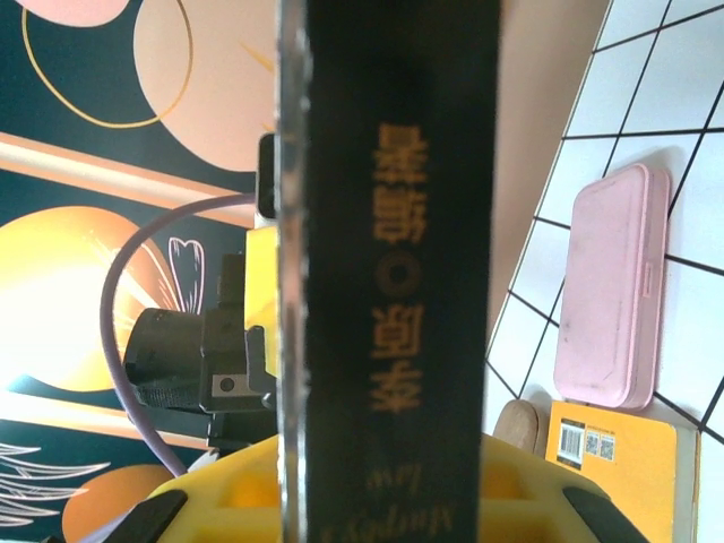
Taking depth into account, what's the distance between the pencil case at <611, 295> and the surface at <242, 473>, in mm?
around 372 millimeters
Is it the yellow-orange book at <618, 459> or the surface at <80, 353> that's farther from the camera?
the surface at <80, 353>
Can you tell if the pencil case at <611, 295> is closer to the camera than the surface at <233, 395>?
nope
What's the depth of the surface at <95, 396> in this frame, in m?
around 0.637 meters
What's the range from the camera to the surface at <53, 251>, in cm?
around 58.2 centimeters
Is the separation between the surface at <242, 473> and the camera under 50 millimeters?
nope
